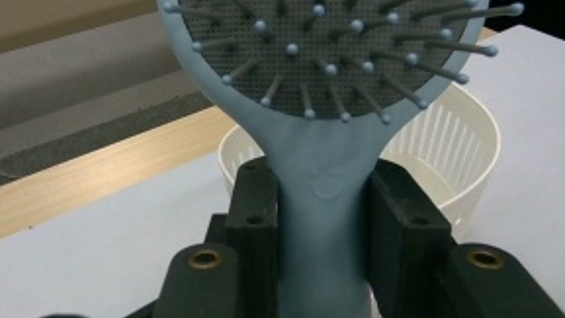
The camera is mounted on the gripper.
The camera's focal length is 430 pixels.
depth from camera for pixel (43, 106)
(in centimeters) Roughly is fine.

175 cm

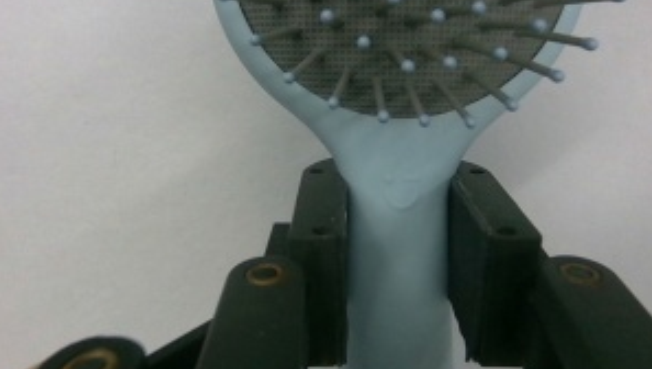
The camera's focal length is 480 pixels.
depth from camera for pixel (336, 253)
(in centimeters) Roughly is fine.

8 cm

